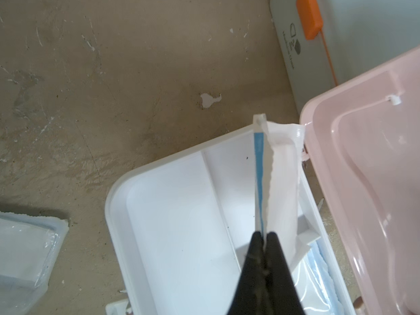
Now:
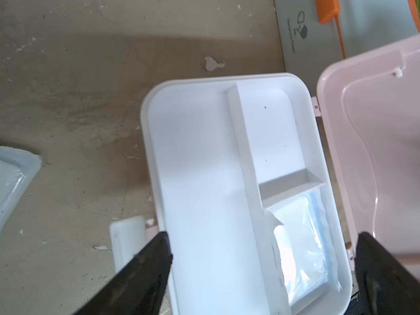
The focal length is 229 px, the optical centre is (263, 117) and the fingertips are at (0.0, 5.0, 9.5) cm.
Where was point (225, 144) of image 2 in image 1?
[210, 207]
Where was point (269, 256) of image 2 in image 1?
out of view
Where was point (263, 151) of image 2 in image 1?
[249, 205]
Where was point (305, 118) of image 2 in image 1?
[291, 163]
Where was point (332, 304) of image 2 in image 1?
out of view
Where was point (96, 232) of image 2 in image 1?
[119, 277]
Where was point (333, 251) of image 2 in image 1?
[341, 308]
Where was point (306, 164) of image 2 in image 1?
[302, 211]
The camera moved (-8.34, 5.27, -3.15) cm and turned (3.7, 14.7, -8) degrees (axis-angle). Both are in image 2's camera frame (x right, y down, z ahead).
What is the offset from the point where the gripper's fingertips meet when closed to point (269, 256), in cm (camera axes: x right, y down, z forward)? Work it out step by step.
In image 1: out of view, so can't triangulate
Depth: about 18.9 cm
Right of the camera: about 0.4 cm
Down from the camera: about 10.8 cm
From the fingertips = (right, down, depth) - fingertips = (0.4, 10.8, 18.9) - (0.0, 5.0, 9.5) = (0.4, 5.8, 9.4) cm
Between the fingers? no
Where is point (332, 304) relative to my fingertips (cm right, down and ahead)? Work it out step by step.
In image 1: out of view, so can't triangulate
Depth: about 21.2 cm
Right of the camera: about 6.4 cm
Down from the camera: about 16.3 cm
From the fingertips = (right, down, depth) - fingertips = (6.4, 16.3, 21.2) - (0.0, 5.0, 9.5) = (6.4, 11.3, 11.7) cm
Between the fingers? no
